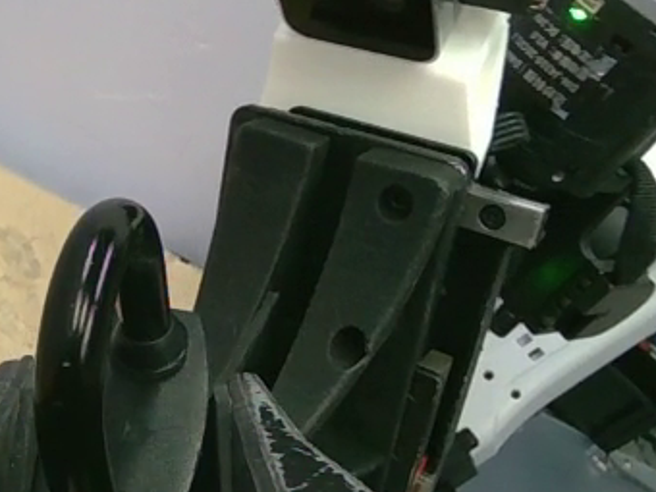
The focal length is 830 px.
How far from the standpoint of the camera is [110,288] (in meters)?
0.111

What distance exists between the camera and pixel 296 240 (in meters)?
0.201

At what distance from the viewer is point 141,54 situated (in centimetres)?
69.4

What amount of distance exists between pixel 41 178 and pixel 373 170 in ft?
2.065

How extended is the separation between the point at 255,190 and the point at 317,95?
33mm

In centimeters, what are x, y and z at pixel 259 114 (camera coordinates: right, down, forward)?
(-1.8, -3.3, 21.0)

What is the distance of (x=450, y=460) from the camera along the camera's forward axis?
0.504 metres

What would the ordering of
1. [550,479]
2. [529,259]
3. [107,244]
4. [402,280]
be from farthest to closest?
1. [550,479]
2. [529,259]
3. [402,280]
4. [107,244]

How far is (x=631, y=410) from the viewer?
938 millimetres

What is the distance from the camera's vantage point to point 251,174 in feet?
0.663

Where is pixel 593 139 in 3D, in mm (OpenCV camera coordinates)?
(75, -31, 261)

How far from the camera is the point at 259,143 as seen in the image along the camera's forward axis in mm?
202

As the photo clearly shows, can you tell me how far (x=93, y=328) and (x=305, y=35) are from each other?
13.0 cm

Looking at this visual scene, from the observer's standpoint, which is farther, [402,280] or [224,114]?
[224,114]

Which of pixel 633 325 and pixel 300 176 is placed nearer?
pixel 300 176

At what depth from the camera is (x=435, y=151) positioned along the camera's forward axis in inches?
7.84

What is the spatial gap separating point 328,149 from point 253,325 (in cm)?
4.6
